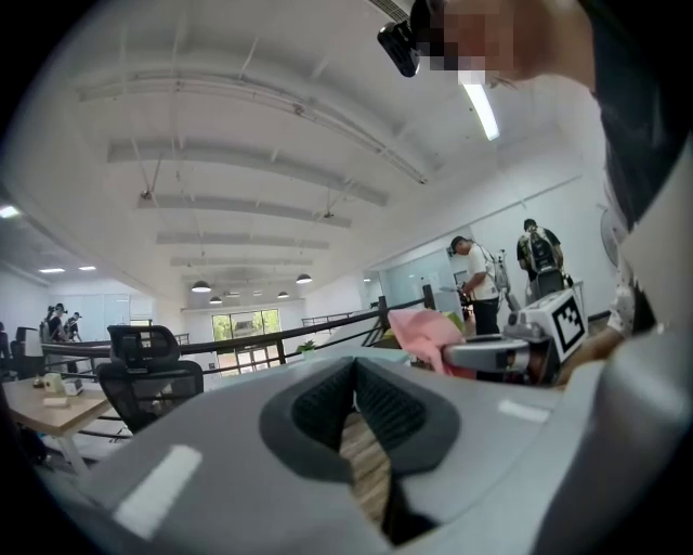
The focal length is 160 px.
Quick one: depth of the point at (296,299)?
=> 23.5 ft.
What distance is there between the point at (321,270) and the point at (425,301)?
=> 16.9 ft.
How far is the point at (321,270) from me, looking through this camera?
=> 24.7 ft.
